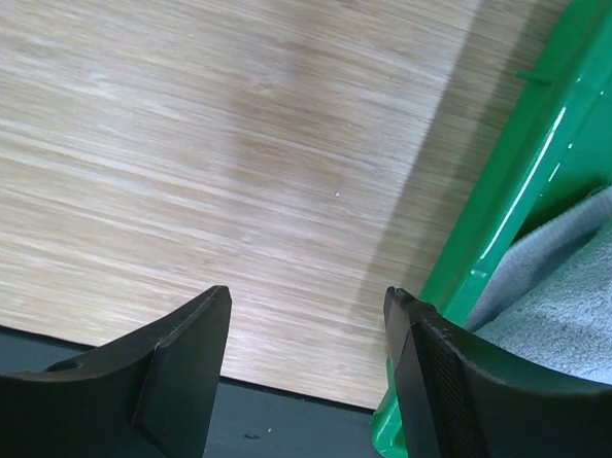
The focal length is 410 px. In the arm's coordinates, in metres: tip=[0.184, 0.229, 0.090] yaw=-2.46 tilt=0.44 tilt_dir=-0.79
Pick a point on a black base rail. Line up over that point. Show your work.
Black base rail: pixel (290, 432)
Where the gripper would land: (314, 217)
Offset right in the image: about -0.016 m
Offset up in the image: about -0.170 m
Image right, in the arm's axes = (cos(yaw), sin(yaw)) = (cos(-2.46), sin(-2.46)) = (-0.777, -0.630)
Image up, in the arm's axes = (-sin(yaw), cos(yaw)) = (0.630, -0.777)
Move = offset right * image right + offset up * image up = -0.016 * (-0.777, -0.630) + (-0.170) * (0.630, -0.777) = (-0.095, 0.142) m
Goal = tip + move = (0.184, 0.229) + (-0.095, 0.142) = (0.089, 0.371) m
Distance to move = sqrt((-0.095)^2 + 0.142^2) = 0.171 m
Lined up to begin with (within 0.02 m)? 0.171 >= 0.02, so no
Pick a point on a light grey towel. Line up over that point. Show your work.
Light grey towel: pixel (589, 300)
Where the gripper would land: (314, 217)
Offset right in the image: about 0.132 m
Offset up in the image: about -0.021 m
Image right, in the arm's axes = (cos(yaw), sin(yaw)) = (cos(-2.46), sin(-2.46)) = (-0.777, -0.630)
Image up, in the arm's axes = (-sin(yaw), cos(yaw)) = (0.630, -0.777)
Move = offset right * image right + offset up * image up = 0.132 * (-0.777, -0.630) + (-0.021) * (0.630, -0.777) = (-0.116, -0.067) m
Goal = tip + move = (0.184, 0.229) + (-0.116, -0.067) = (0.068, 0.162) m
Distance to move = sqrt((-0.116)^2 + (-0.067)^2) = 0.134 m
Lined up to begin with (within 0.02 m)? 0.134 >= 0.02, so no
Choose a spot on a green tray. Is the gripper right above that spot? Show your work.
Green tray: pixel (516, 196)
Where the gripper would land: (314, 217)
Offset right in the image: about 0.084 m
Offset up in the image: about 0.029 m
Image right, in the arm's axes = (cos(yaw), sin(yaw)) = (cos(-2.46), sin(-2.46)) = (-0.777, -0.630)
Image up, in the arm's axes = (-sin(yaw), cos(yaw)) = (0.630, -0.777)
Move = offset right * image right + offset up * image up = 0.084 * (-0.777, -0.630) + 0.029 * (0.630, -0.777) = (-0.047, -0.075) m
Goal = tip + move = (0.184, 0.229) + (-0.047, -0.075) = (0.137, 0.154) m
Distance to move = sqrt((-0.047)^2 + (-0.075)^2) = 0.089 m
Lined up (within 0.02 m)? 0.089 >= 0.02, so no
